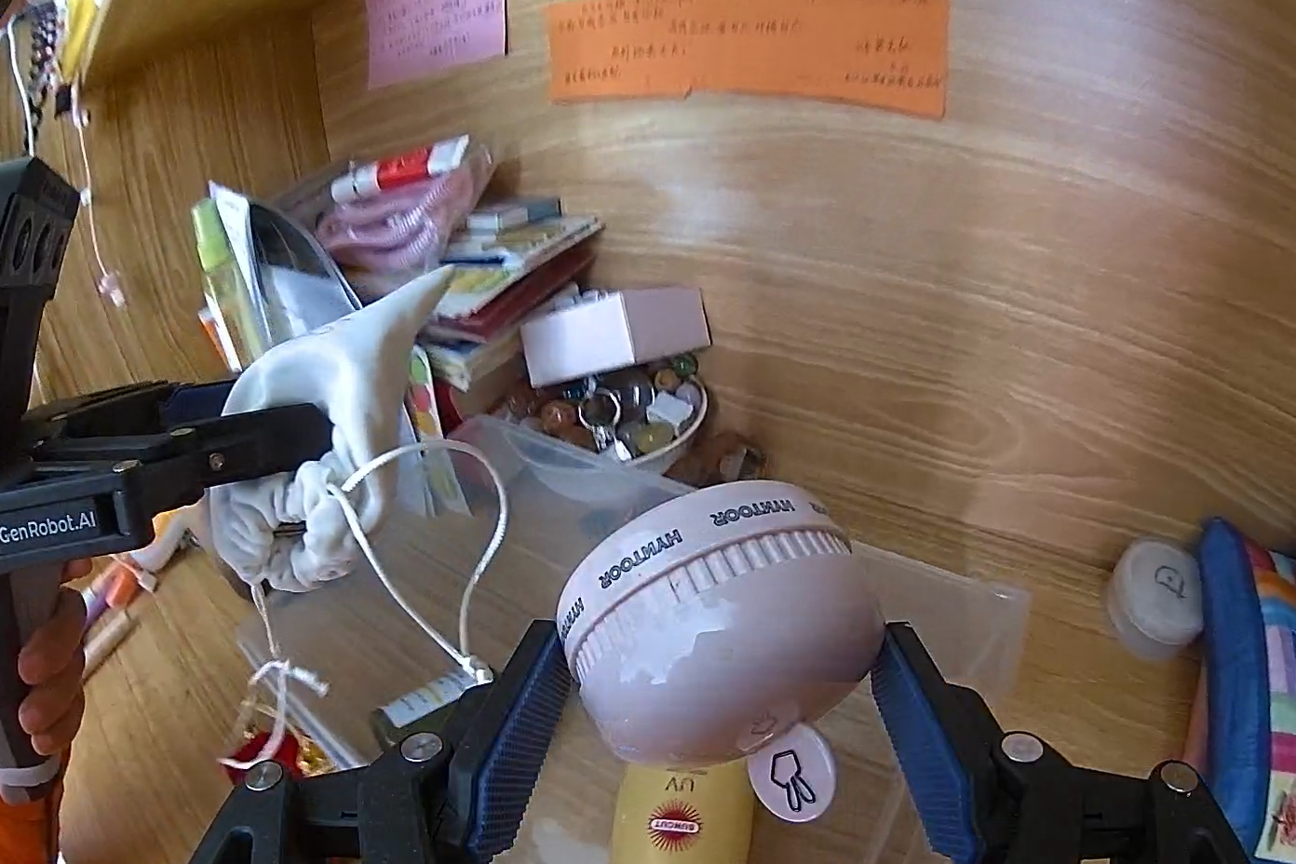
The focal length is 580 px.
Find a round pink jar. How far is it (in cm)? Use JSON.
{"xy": [717, 627], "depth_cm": 8.6}
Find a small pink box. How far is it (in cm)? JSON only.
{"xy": [624, 333], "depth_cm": 25.0}
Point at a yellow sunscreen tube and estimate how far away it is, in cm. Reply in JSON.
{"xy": [680, 859], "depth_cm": 15.7}
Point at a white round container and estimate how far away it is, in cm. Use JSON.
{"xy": [1159, 594], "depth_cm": 22.8}
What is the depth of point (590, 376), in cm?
29.3
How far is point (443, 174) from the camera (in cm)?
24.8
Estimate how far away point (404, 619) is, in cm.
26.3
